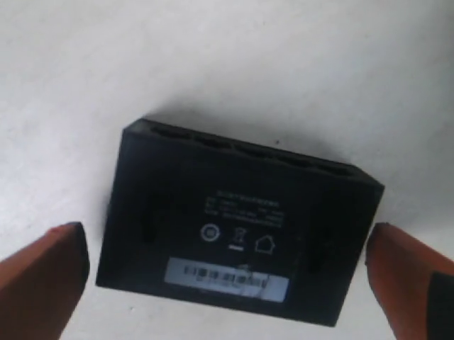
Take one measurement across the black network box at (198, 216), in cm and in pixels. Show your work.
Physical size ≈ 7.9 cm
Opposite edges: (110, 200), (361, 247)
Apparent size = √((361 − 110)² + (247 − 200)²) = 255 px
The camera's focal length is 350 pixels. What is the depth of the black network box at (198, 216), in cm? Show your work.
Depth = focal length × physical size / apparent size = 350 × 7.9 / 255 = 10.8 cm
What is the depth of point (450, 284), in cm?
8.2
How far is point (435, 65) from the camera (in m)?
0.122
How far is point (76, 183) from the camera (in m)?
0.129
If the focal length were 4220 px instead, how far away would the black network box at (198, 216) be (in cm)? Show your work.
Depth = focal length × physical size / apparent size = 4220 × 7.9 / 255 = 130.7 cm
